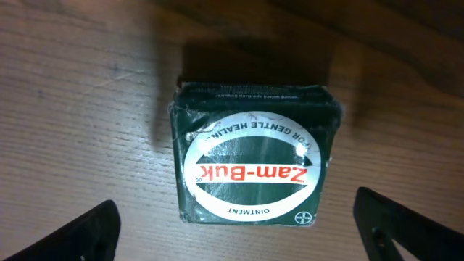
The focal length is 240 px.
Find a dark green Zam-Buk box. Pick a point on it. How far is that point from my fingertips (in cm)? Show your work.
Where the fingertips would meet: at (229, 216), depth: about 9.5 cm
Dark green Zam-Buk box: at (254, 130), depth: about 8.8 cm
Forward = object depth - fingertip depth = 8.8 - 9.5 = -0.7 cm
Right of the fingertips: about 0.9 cm
Down from the fingertips: about -3.4 cm
Total distance = sqrt(forward^2 + right^2 + down^2) = sqrt((-0.7)^2 + 0.9^2 + (-3.4)^2) = 3.6 cm
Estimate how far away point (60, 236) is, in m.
0.07
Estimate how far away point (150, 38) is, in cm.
9.7
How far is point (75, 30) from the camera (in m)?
0.10
